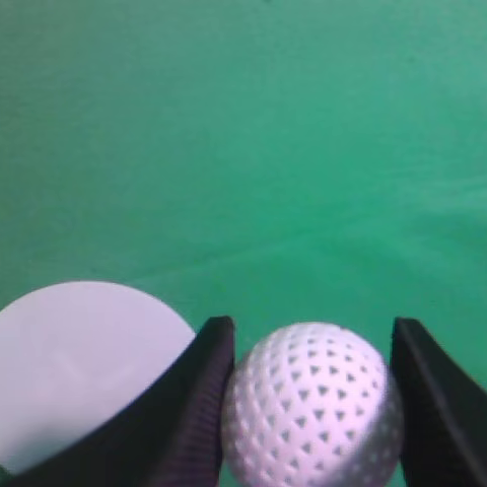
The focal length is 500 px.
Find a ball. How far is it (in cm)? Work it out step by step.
Location: (312, 418)
Endpoints: (224, 404), (401, 404)
Span in the image = 401 - 224 = 177 px
Physical span ≈ 3.4 cm
Distance from the camera = focal length · physical span / span in the image = 500 · 3.4 / 177 = 9.6 cm
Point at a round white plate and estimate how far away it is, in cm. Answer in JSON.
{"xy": [74, 350], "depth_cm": 24.9}
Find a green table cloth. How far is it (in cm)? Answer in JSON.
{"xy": [268, 162], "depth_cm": 23.8}
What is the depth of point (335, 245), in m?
0.245
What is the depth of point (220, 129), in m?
0.235
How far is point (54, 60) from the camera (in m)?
0.230
